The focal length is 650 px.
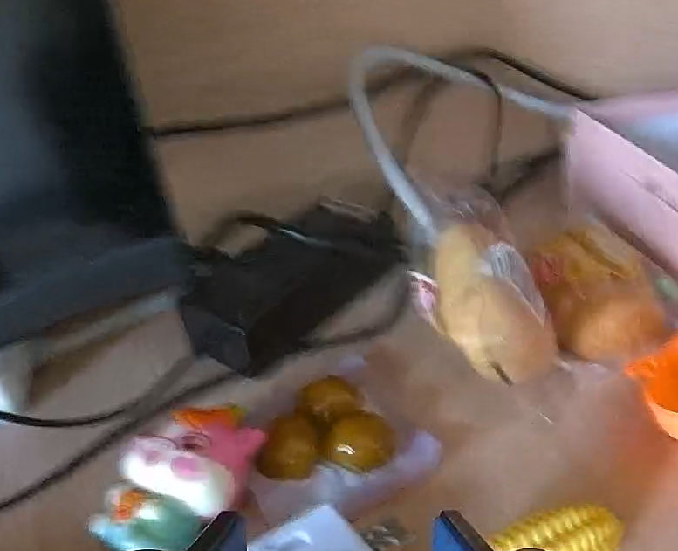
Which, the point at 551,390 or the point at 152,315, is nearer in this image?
the point at 551,390

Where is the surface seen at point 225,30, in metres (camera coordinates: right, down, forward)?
(-0.059, -0.131, 0.326)

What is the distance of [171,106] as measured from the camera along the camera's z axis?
336mm

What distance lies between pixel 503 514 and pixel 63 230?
0.596 feet

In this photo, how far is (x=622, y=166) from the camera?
319mm

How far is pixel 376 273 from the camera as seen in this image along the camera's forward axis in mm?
344

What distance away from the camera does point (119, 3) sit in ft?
0.99

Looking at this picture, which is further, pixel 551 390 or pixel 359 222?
pixel 359 222

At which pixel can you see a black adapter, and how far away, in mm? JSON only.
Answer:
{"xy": [265, 306], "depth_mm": 303}

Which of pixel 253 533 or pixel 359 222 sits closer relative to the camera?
pixel 253 533

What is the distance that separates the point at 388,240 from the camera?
34.4 cm

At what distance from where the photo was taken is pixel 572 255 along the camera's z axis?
292mm

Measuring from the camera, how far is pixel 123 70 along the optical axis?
0.621 feet

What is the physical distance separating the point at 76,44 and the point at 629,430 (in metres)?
0.25

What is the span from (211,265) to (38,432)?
0.12 m

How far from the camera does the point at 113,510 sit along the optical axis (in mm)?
214

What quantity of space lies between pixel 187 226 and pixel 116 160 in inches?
6.74

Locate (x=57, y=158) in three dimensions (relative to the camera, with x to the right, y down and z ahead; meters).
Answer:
(-0.089, -0.039, 0.193)

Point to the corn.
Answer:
(562, 541)
